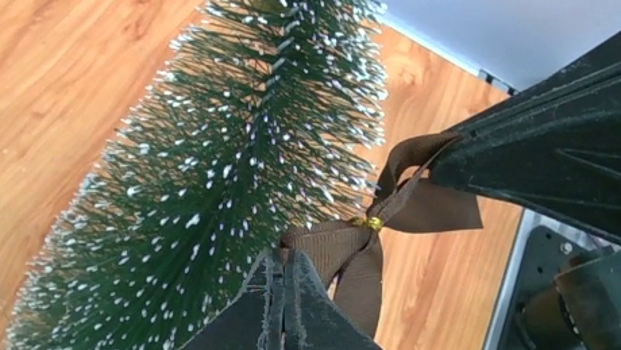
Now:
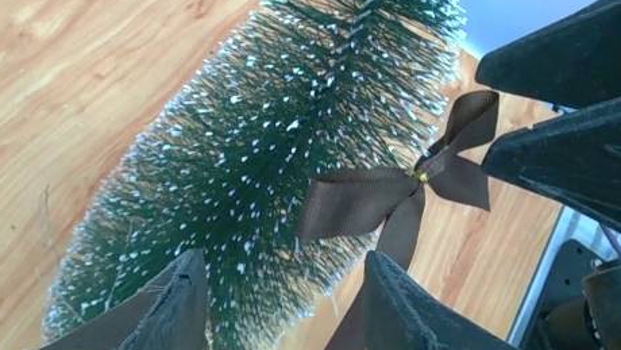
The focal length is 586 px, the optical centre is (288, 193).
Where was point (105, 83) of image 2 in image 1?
[46, 121]
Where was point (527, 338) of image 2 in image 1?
[505, 332]
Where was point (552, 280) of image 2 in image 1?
[525, 269]
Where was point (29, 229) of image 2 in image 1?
out of view
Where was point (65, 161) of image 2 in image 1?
[11, 211]
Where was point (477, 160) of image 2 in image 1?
moved
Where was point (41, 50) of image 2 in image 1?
out of view
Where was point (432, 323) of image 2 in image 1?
on the gripper
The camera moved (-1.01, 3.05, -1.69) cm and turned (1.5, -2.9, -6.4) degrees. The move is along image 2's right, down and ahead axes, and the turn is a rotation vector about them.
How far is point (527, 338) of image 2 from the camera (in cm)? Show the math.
In image 1: (505, 332)
Lens distortion: small
Without the rotation = (505, 332) rotated by (-1.5, 2.9, 6.4) degrees = (523, 377)
Parallax in y = 377 − 338 = 39 px
Pixels from centre = 377 − 193 = 184 px
Depth = (focal length × move down − pixels from centre × move ahead) / parallax = (586 × 3.05 − 184 × (-1.69)) / 39 = (1787.3 − (-310.96)) / 39 = 2098.26 / 39 = 53.8 cm
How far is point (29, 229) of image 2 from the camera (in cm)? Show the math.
In image 1: out of view, so can't triangulate
Depth by eye ≈ 46.3 cm
